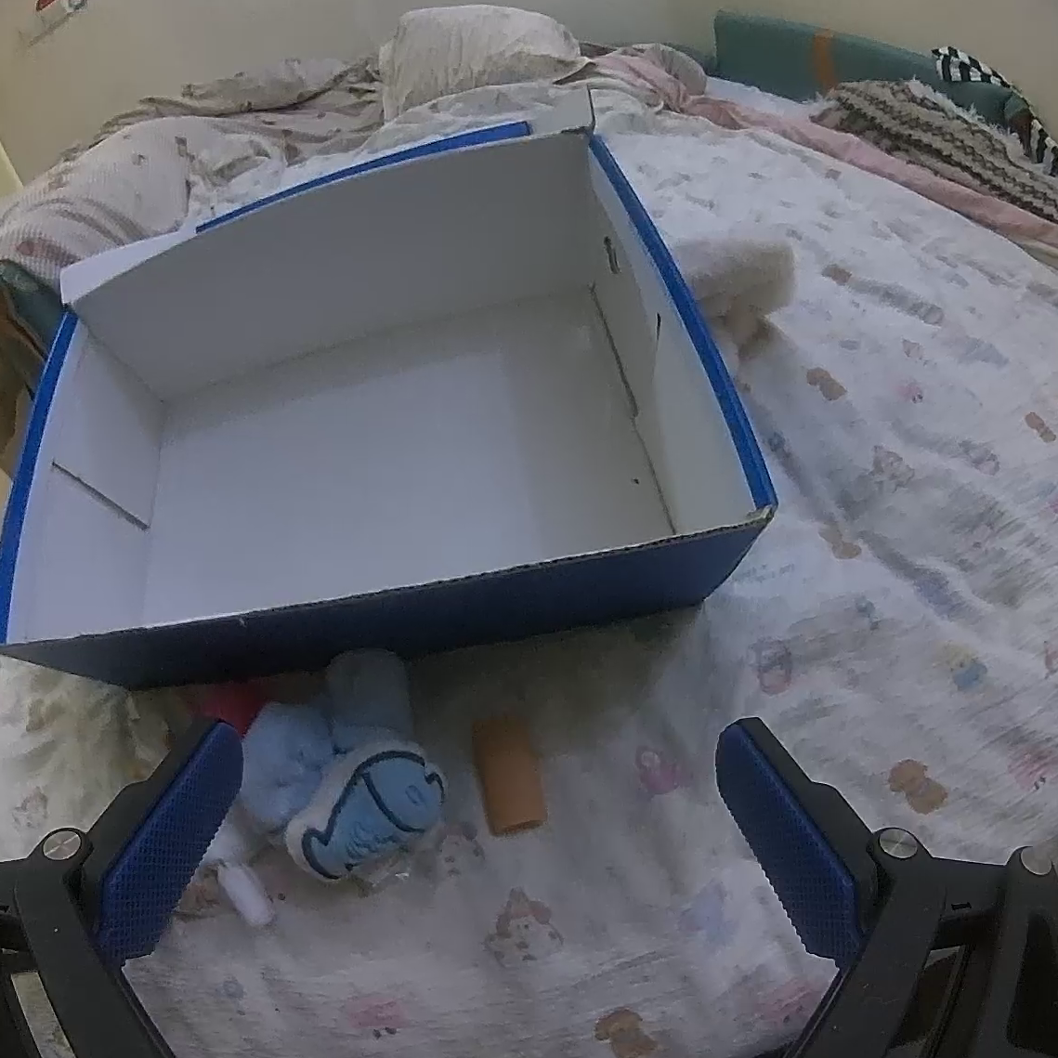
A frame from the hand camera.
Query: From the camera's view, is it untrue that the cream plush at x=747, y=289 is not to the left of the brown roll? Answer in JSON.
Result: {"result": "no"}
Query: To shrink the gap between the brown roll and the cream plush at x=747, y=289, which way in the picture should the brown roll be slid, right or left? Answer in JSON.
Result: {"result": "right"}
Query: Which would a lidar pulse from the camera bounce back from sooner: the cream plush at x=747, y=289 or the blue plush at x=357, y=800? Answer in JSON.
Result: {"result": "the blue plush"}
